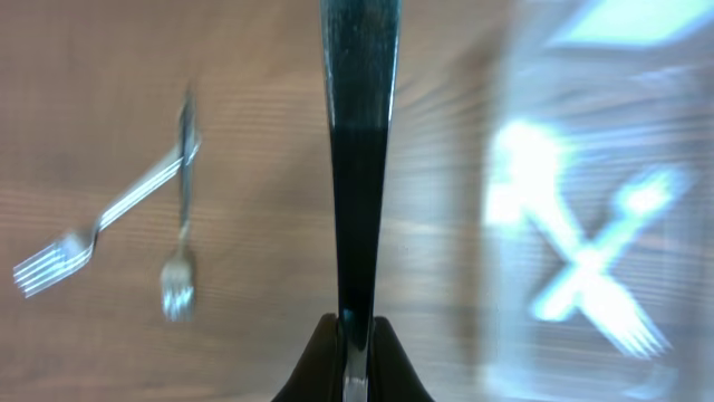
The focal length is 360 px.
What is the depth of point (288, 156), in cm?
31.9
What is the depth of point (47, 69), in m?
0.331
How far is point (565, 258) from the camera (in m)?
0.306
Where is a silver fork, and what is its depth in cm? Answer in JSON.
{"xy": [58, 261], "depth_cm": 32.6}
